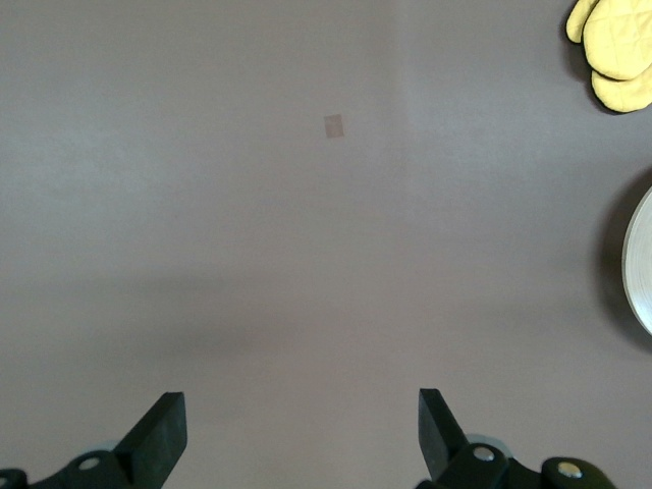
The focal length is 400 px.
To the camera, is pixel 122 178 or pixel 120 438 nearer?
pixel 122 178

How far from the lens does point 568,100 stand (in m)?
0.528

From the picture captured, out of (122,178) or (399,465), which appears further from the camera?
(399,465)

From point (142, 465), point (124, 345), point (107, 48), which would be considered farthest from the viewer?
point (124, 345)

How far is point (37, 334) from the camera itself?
0.564 m

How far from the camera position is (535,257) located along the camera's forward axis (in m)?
0.553

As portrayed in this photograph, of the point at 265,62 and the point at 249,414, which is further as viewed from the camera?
the point at 249,414

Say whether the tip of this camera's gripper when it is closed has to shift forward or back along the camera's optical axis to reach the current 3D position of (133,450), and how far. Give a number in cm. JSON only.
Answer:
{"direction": "back", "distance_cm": 5.1}

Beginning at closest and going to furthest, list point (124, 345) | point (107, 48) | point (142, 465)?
point (142, 465)
point (107, 48)
point (124, 345)

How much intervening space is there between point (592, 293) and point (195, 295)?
22.30 inches

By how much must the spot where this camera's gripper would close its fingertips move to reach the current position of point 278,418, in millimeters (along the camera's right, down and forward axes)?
(-64, 187, 416)

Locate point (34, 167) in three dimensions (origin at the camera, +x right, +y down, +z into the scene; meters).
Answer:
(-0.404, -0.112, 0.536)

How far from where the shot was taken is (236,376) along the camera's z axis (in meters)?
0.572

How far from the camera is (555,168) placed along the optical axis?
0.538 meters

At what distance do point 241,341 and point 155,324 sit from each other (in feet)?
0.415

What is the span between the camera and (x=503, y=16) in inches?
20.27

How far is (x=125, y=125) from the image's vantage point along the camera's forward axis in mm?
530

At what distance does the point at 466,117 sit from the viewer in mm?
530

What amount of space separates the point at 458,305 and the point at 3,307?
0.649 metres

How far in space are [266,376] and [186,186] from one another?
291mm

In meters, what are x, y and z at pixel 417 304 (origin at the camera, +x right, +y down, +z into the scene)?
(0.124, 0.078, 0.559)

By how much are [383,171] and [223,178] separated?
218 mm

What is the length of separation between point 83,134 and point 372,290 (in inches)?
17.69

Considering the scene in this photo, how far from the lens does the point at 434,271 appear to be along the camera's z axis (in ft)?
1.816

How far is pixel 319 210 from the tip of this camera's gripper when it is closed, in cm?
39.5

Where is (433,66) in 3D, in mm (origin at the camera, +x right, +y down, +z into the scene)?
(139, -242, 522)

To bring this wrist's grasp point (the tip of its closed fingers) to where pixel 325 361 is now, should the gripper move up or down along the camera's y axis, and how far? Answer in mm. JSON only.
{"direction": "down", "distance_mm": 99}
